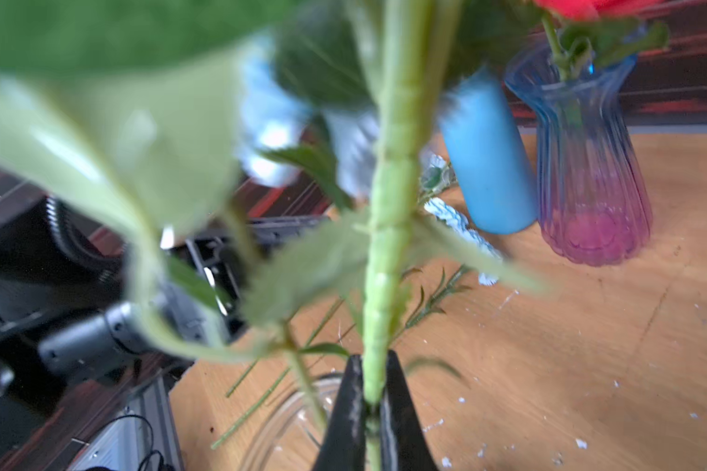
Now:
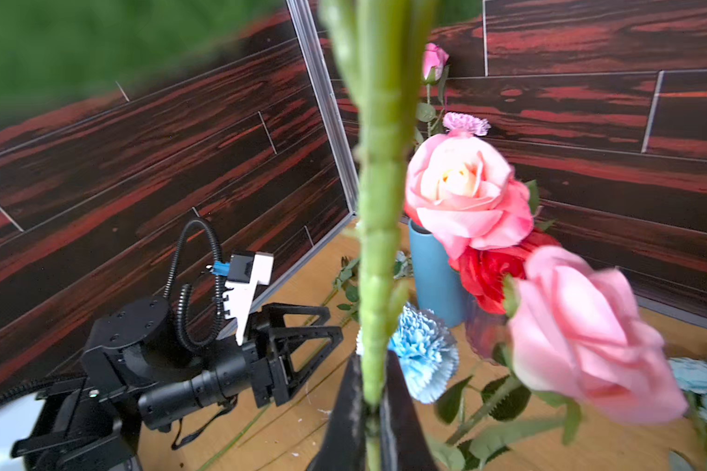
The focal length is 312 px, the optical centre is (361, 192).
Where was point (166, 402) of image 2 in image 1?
[76, 347]
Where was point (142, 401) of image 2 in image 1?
[43, 347]
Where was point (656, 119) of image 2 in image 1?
out of view
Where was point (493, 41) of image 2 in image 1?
out of view
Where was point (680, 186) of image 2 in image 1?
out of view
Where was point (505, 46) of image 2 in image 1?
out of view
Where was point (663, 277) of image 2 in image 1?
out of view
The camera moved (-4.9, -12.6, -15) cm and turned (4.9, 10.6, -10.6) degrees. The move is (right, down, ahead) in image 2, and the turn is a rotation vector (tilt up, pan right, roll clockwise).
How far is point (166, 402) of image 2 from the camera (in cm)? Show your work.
Match in image 1: (76, 347)
Lens distortion: small, but non-square pixels can throw off triangulation
Depth ≈ 31.6 cm
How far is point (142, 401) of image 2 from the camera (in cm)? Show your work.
Match in image 1: (43, 347)
Lens distortion: small, but non-square pixels can throw off triangulation
Depth ≈ 31.0 cm
